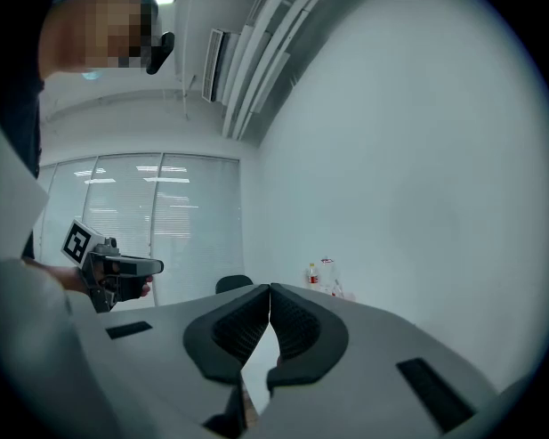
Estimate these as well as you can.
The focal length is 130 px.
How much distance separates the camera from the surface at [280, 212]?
I'd say 133.1 cm.
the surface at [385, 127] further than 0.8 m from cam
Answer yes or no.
no
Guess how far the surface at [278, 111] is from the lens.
Its depth is about 139.8 cm.
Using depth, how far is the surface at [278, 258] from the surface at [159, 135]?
Close to 238.6 cm.
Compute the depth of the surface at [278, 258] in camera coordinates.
I'd estimate 135.4 cm.
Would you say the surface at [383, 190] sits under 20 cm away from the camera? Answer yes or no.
no
